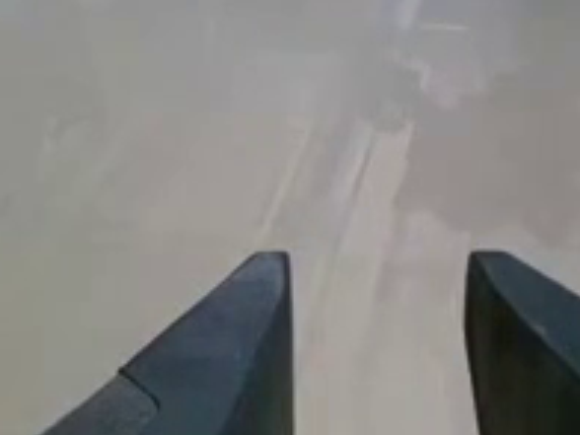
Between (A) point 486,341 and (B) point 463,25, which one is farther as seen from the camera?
(B) point 463,25

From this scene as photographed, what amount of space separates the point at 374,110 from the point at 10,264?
6.20 inches

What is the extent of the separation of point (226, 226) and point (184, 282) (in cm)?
3.1

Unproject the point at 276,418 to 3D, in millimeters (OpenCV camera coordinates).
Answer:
(-1, 18, 88)

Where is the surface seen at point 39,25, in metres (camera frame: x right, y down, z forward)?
(-0.123, -0.095, 0.465)

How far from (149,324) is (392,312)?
75mm

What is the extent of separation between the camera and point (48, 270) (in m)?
0.319

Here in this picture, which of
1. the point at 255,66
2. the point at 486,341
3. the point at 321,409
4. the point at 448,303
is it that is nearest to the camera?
the point at 486,341

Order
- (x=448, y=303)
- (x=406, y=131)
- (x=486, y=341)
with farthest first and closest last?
(x=406, y=131) → (x=448, y=303) → (x=486, y=341)

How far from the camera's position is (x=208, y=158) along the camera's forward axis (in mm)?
368

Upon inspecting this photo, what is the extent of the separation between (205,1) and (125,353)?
245 mm

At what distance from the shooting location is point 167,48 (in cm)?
44.1

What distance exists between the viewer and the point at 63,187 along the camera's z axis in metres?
0.357

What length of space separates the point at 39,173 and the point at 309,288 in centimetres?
12.2

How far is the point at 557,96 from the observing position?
0.397 metres

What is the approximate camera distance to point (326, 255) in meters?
0.321

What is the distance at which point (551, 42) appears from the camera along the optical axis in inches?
17.14

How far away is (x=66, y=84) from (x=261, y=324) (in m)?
0.352

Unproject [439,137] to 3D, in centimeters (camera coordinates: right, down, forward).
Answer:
(5.8, -3.2, 37.4)

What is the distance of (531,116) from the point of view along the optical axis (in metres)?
0.385

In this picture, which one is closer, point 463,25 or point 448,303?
point 448,303

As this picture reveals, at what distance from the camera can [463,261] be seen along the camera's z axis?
316mm

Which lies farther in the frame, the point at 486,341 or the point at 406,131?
the point at 406,131
